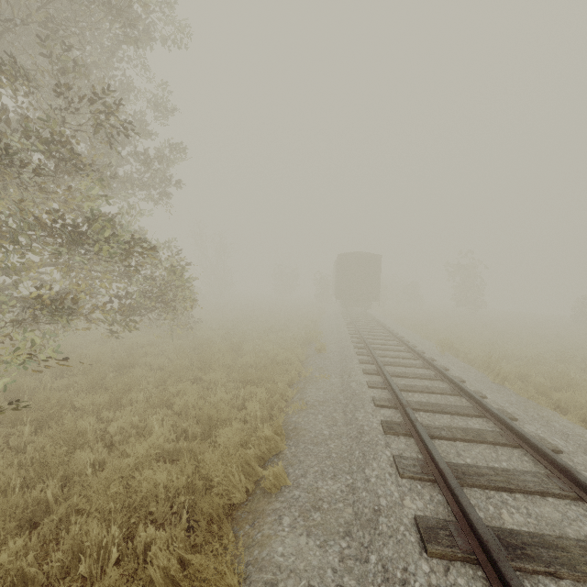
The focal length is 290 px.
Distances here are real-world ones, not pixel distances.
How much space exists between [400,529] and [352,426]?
219cm

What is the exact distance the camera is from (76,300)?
16.7 ft

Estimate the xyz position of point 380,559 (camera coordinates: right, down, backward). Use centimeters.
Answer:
(75, 231, -255)

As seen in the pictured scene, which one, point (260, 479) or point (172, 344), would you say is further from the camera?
point (172, 344)

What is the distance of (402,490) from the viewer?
10.9 ft

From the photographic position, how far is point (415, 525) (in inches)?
112

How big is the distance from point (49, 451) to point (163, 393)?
2703 millimetres

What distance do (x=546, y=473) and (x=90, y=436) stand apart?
21.5 feet

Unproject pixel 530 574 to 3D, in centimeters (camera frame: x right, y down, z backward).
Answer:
(195, 231, -241)

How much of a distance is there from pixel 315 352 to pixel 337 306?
2091 cm

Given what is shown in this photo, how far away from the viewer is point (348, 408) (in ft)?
18.8

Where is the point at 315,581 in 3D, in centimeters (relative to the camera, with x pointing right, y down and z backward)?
(18, 237, -242)

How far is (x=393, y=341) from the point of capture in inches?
495

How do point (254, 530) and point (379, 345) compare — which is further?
point (379, 345)

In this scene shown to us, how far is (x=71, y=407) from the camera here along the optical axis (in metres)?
5.67

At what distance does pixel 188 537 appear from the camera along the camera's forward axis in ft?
10.5

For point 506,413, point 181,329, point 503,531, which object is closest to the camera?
point 503,531

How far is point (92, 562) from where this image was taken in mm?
2760

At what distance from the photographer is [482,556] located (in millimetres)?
2459

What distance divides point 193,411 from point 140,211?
5333 millimetres

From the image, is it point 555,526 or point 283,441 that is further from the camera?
point 283,441

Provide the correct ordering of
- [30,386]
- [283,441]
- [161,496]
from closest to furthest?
[161,496] < [283,441] < [30,386]

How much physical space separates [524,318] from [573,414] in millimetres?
28080
